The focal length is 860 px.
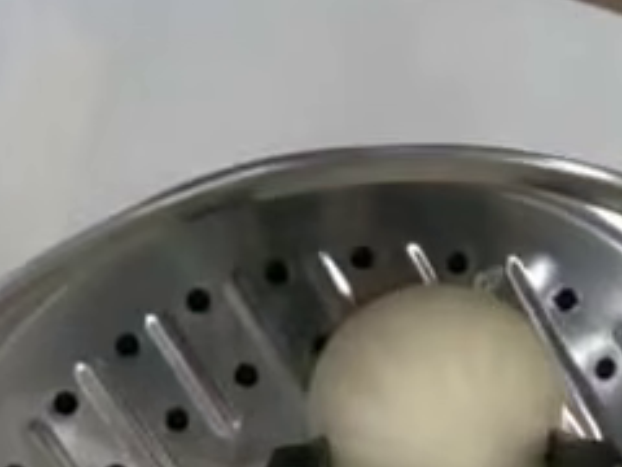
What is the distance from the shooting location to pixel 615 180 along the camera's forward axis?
173mm

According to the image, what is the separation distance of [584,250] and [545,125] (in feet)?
0.533

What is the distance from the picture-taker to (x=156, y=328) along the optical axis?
9.47 inches

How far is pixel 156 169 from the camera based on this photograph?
38.7 centimetres

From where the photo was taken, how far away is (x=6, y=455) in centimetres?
24.1

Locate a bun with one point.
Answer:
[434, 411]

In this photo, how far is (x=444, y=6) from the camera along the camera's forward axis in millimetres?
391

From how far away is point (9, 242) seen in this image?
386 mm

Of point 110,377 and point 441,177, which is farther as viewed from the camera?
point 110,377

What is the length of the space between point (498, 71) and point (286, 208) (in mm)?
192

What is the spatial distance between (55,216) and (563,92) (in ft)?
0.777

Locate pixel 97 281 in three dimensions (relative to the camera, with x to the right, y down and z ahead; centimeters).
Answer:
(-5.7, 1.3, 23.8)

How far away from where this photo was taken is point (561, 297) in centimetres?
25.1

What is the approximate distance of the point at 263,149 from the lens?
0.390 meters

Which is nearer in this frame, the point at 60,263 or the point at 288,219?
the point at 60,263

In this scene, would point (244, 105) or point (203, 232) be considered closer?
point (203, 232)

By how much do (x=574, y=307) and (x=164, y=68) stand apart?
219mm

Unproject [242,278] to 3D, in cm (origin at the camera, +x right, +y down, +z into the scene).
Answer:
(-1.8, 1.3, 24.1)
